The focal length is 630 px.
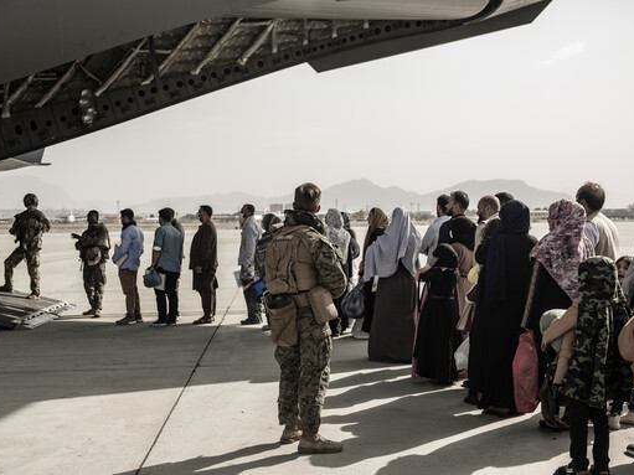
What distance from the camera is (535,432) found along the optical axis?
17.2 ft

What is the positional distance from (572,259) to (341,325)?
545 centimetres

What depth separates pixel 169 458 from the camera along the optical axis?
4.75 m

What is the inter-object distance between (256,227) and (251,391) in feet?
14.9

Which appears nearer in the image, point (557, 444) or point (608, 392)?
point (608, 392)

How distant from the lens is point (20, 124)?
10766mm

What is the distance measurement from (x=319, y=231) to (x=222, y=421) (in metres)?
1.98

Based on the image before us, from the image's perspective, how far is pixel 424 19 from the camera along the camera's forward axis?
11.6 metres

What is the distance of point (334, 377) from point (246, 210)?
4224 mm

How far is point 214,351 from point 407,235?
3132mm

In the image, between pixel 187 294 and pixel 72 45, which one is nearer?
pixel 72 45

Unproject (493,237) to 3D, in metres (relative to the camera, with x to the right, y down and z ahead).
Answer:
(1.59, 0.00, 5.62)

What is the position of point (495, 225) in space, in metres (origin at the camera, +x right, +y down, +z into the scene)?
(1.71, -0.12, 5.96)

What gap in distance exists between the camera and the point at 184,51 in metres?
11.4

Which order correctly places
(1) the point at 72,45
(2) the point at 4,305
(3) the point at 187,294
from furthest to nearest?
(3) the point at 187,294 > (2) the point at 4,305 > (1) the point at 72,45

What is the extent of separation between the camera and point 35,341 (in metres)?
9.67

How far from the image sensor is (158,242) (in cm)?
1071

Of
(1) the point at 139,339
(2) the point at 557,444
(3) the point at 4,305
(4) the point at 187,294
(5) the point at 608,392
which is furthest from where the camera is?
(4) the point at 187,294

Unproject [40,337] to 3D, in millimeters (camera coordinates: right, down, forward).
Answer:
(-4349, 1581, 9977)

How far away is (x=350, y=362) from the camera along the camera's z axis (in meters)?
7.92

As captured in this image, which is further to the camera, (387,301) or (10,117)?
(10,117)

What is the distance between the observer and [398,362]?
7850mm

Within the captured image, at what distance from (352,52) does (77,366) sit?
8005 millimetres
